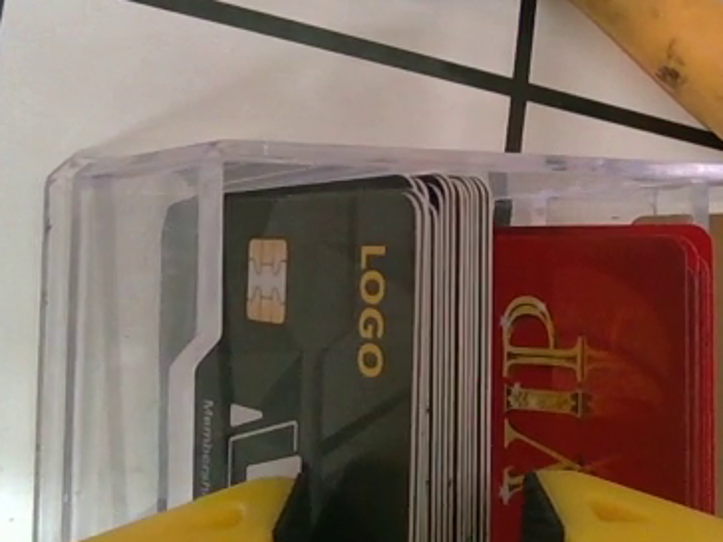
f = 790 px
Q1. In three-dimensional space, how far apart are the point at (34,413) and the point at (179,28) in millimeters? Answer in a sentence.
A1. They're about 69 mm apart.

Q2. If I'm looking through this camera, how far away is the point at (68,366) in millimeters? Answer in a sentence.
A2. The point at (68,366) sits about 131 mm away.

Q3. If I'm looking through this camera, how far away is the point at (356,120) in millimeters? Tell me briefly.
A3. 148 mm, roughly.

